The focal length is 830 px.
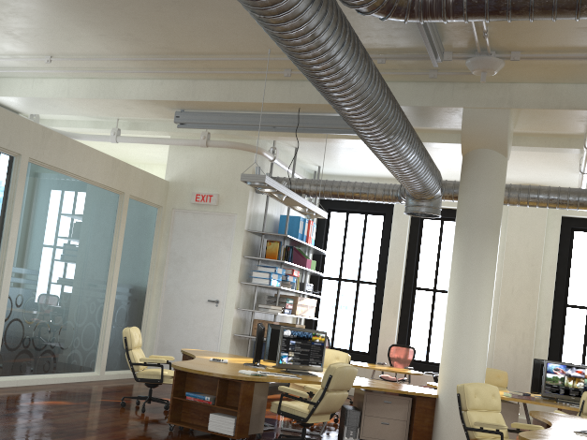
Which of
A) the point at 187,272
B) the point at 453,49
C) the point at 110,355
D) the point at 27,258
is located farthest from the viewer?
the point at 187,272

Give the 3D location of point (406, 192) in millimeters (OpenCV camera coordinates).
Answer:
(1596, -395, 12415)

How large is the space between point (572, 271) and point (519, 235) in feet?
26.0

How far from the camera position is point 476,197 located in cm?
1035

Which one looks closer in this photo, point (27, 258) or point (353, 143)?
point (27, 258)

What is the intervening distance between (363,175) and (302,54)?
1135 cm

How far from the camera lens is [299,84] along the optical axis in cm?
1085

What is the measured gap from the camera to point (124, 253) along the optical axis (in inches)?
531

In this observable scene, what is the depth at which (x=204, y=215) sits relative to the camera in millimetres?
14486

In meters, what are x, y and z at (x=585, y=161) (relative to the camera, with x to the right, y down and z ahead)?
(3.86, -0.78, 11.95)

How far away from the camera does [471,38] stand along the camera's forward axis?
28.8 ft

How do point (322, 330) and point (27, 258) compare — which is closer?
point (27, 258)

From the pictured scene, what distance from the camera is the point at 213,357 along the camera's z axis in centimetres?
1116

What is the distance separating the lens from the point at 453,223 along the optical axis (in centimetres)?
2368

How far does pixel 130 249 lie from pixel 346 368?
5.93 metres

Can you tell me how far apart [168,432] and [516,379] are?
8.98 metres

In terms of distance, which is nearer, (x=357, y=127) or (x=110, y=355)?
(x=357, y=127)

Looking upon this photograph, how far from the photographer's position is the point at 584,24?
26.8ft

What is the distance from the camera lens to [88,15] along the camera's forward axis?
29.6 feet

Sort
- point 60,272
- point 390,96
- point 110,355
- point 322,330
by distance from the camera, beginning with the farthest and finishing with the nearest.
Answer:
point 322,330 > point 110,355 > point 60,272 > point 390,96

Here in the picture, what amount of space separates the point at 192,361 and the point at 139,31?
3907 millimetres

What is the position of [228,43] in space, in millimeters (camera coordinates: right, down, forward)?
(-751, -2031, 9595)

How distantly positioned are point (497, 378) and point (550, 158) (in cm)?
361
